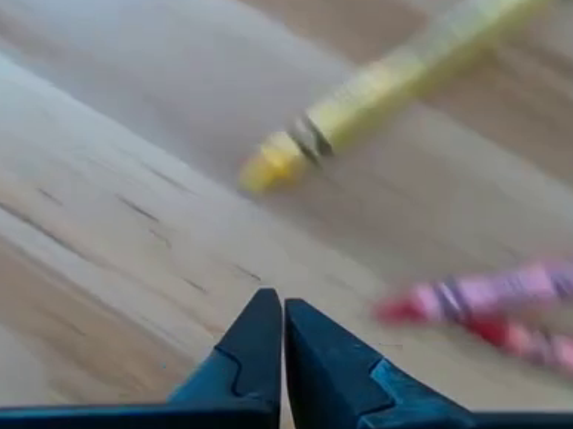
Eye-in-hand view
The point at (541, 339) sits 130mm from the camera.
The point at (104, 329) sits 156mm from the camera.
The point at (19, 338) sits 164mm from the camera.
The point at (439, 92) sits 117mm from the camera.
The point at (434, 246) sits 128mm from the camera.
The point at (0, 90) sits 137mm from the camera.
